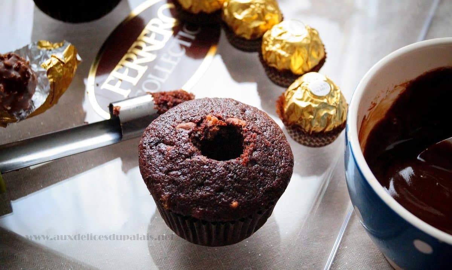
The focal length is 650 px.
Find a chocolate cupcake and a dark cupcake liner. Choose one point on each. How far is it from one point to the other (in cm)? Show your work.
Chocolate cupcake: pixel (215, 170), depth ≈ 29.5 cm
Dark cupcake liner: pixel (214, 228), depth ≈ 29.7 cm
Offset across the image ≈ 2.7 cm
Depth offset = 29.7 − 29.5 = 0.2 cm
Straight-line distance = √(offset across the image² + depth offset²) = √(2.7² + 0.2²) = 2.7 cm
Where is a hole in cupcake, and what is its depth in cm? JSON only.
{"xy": [221, 138], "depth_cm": 31.5}
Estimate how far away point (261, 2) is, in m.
0.38
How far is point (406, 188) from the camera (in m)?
0.29
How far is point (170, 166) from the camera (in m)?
0.30
